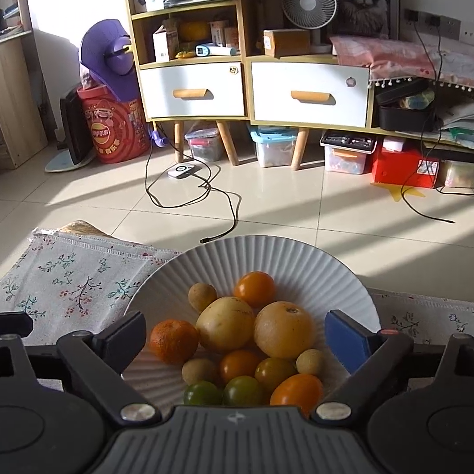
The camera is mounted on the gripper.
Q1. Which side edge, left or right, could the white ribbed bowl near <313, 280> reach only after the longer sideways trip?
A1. left

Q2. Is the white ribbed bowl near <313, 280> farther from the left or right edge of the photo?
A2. left

